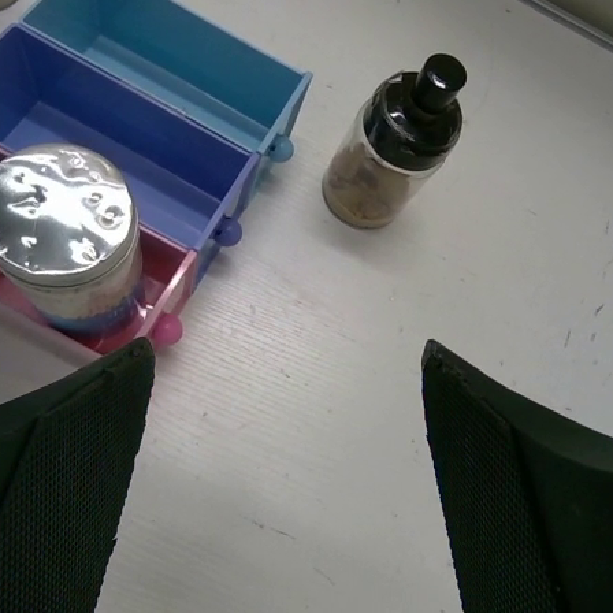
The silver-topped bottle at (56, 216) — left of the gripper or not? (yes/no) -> yes
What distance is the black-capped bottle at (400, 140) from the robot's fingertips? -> About 0.202m from the black-capped bottle at (400, 140).
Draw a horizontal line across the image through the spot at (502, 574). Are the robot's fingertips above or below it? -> The robot's fingertips appear above the spot at (502, 574) in the image.
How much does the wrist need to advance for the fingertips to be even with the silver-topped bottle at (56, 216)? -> Around 0.068m to go.
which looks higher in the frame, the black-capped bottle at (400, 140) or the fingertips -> In the frame, the black-capped bottle at (400, 140) appears higher than the fingertips.
